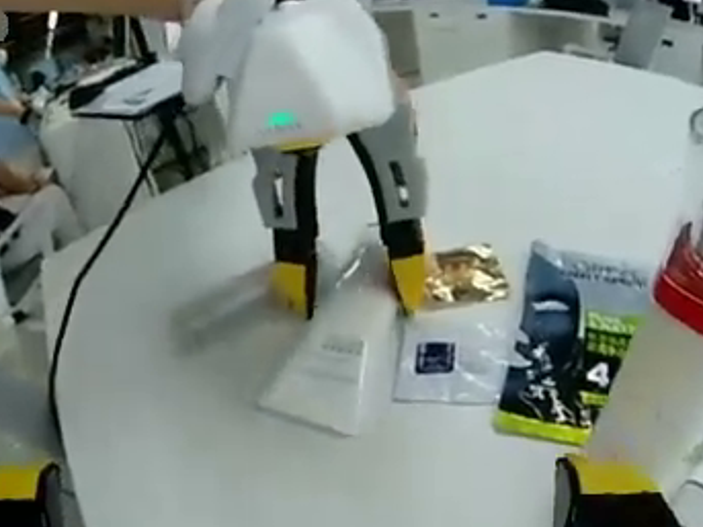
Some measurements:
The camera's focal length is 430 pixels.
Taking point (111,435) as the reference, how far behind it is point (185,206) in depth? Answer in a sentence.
The range offset of point (185,206) beyond point (111,435) is 26.0 centimetres.
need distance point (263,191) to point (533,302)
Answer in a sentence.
A straight line from point (263,191) to point (533,302) would be 18.4 centimetres long.
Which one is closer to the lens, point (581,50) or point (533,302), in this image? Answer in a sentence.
Depth-wise, of point (581,50) and point (533,302), the nearer is point (533,302).
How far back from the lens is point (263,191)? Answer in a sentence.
Point (263,191) lies at roughly 24.7 centimetres from the camera.
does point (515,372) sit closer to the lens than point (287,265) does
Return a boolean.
true
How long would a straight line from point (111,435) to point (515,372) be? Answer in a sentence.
The distance of point (111,435) from point (515,372) is about 24.6 centimetres.
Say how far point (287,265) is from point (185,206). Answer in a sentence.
A straight line from point (287,265) to point (185,206) would be 28.0 centimetres long.
